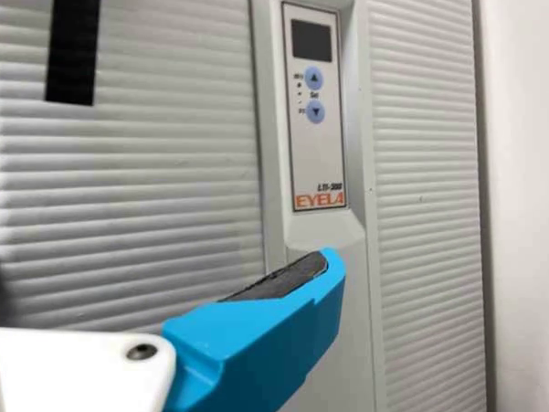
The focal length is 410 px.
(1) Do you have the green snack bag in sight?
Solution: No.
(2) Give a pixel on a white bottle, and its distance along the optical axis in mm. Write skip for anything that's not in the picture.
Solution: skip
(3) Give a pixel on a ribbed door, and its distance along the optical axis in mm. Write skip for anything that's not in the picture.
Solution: <133, 201>, 131 millimeters
